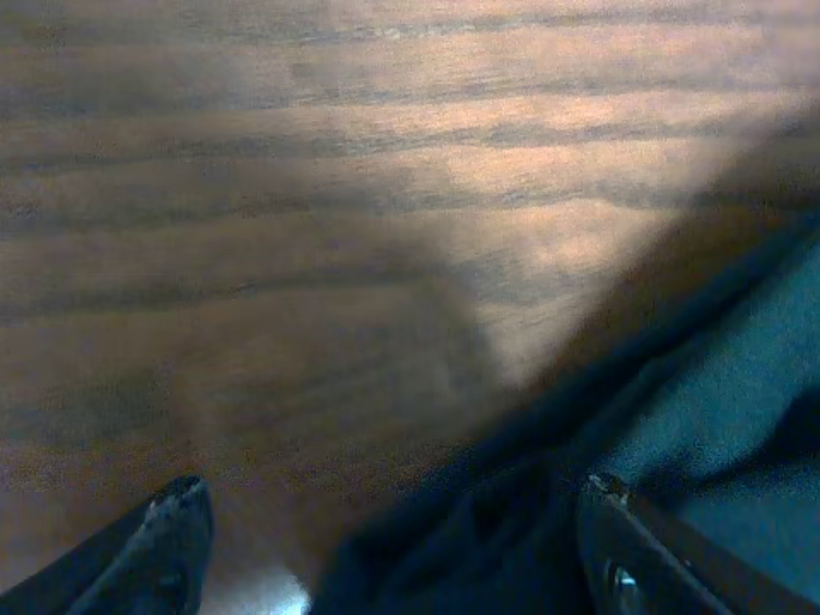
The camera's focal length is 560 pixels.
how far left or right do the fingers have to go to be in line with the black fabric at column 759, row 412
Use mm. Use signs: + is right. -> 85
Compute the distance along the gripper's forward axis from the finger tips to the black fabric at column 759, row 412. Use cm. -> 3.4
